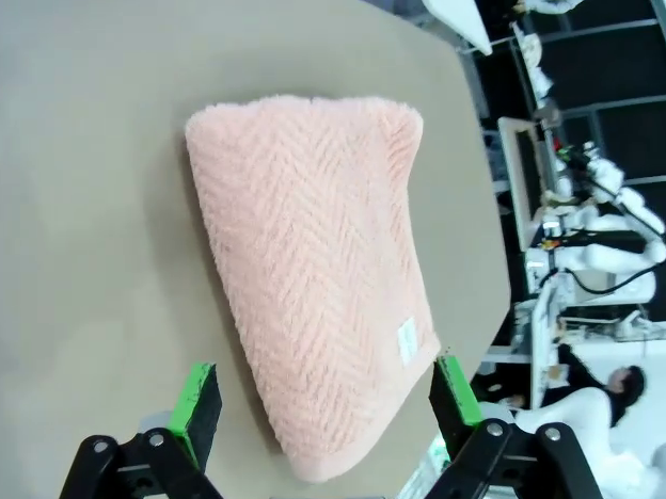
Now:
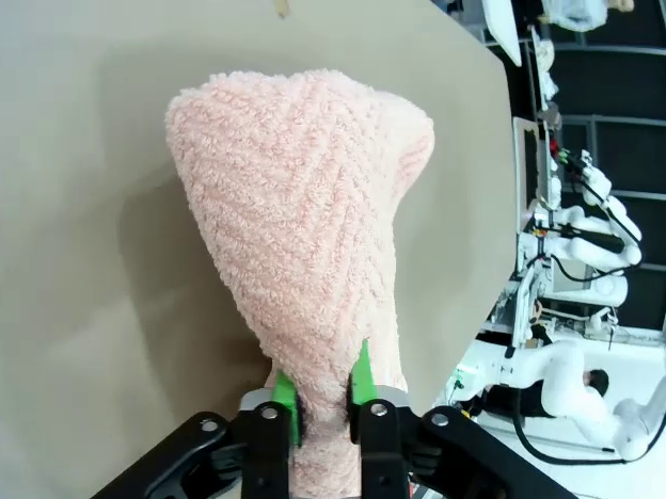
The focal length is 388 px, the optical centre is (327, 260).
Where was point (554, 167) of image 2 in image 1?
[560, 168]
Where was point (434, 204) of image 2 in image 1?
hidden
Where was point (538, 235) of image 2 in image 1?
[548, 247]
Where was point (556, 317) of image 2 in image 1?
[585, 324]
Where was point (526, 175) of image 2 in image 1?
[526, 182]
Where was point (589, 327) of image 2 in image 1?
[620, 332]
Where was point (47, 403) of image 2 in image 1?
out of view
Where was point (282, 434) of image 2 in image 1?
on the gripper
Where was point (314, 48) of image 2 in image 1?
out of view
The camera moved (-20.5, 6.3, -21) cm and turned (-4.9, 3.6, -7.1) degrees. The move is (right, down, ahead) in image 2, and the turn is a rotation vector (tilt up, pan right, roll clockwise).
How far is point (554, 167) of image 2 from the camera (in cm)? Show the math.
Same point in image 1: (560, 168)
Lens distortion: too large to triangulate
Estimated depth ~ 379.2 cm
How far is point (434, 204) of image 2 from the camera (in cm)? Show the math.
Same point in image 1: hidden, so can't triangulate
Estimated depth ~ 49.1 cm
